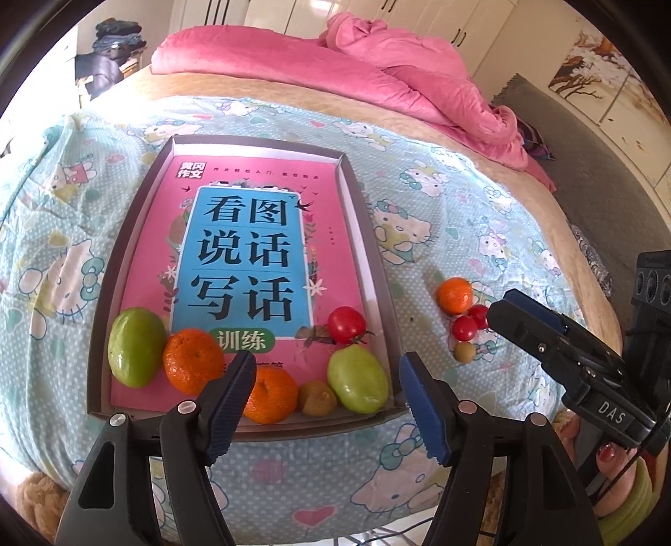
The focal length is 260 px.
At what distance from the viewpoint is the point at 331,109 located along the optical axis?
45.2cm

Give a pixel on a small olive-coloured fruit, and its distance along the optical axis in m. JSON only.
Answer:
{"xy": [464, 350], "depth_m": 0.241}

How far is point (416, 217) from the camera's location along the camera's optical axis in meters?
0.347

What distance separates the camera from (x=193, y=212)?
8.71 inches

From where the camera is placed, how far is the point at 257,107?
1.187 ft

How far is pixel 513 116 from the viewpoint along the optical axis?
2.206 feet

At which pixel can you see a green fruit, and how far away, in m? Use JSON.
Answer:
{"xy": [136, 346], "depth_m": 0.121}

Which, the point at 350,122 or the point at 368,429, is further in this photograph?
the point at 350,122

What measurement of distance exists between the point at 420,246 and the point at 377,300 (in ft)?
0.429

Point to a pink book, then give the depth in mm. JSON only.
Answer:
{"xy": [251, 251], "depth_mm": 220}

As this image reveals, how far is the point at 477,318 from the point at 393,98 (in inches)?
25.93

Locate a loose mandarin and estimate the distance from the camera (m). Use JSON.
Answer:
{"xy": [454, 295], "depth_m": 0.257}

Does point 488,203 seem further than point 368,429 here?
Yes

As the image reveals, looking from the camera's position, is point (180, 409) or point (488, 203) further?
point (488, 203)

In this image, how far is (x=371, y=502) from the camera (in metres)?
0.155

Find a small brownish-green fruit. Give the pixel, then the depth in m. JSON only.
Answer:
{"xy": [317, 397], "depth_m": 0.156}

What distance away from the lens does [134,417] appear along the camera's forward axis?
12.4 cm

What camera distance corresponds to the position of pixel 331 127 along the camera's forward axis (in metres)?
0.416

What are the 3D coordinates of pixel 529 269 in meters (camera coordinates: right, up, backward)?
(0.391, 0.036, -0.400)

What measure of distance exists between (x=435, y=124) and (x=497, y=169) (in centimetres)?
27.3

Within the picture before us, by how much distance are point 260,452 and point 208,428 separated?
0.111 meters

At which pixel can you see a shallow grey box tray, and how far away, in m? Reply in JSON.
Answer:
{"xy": [379, 269], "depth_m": 0.224}

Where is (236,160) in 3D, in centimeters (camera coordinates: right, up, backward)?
(-11.4, 15.4, -27.2)
